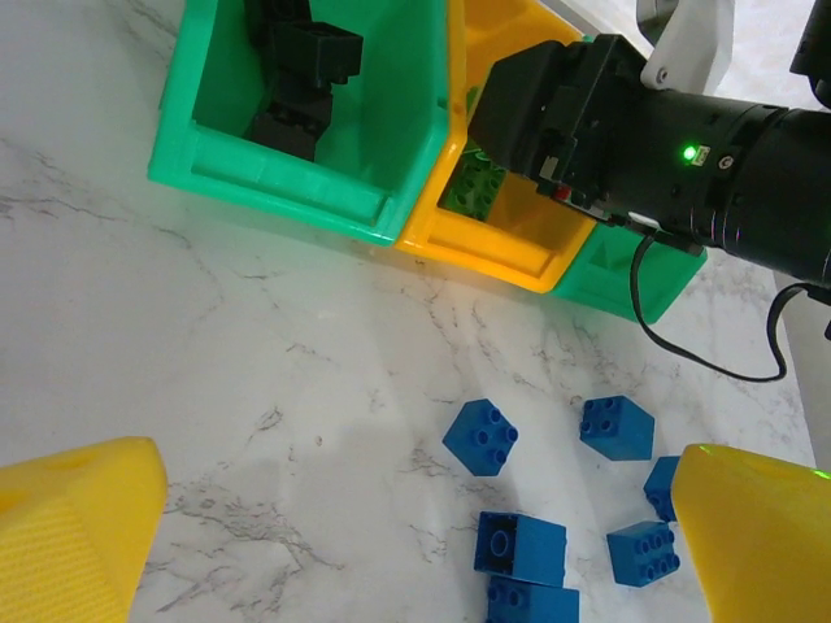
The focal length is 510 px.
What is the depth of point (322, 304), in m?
0.27
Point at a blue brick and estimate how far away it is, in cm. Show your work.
Position in the image: (481, 438)
Edge pixels: (458, 414), (505, 461)
Size in pixels = √((505 - 458)² + (461 - 414)²) = 66 px
True size ≈ 3.7 cm
Depth = focal length × true size / size in pixels = 510 × 3.7 / 66 = 28.6 cm
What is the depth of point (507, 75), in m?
0.24
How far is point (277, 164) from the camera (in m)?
0.23
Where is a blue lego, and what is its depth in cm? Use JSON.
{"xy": [642, 550], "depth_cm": 33.8}
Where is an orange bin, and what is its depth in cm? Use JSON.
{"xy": [512, 245], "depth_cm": 30.4}
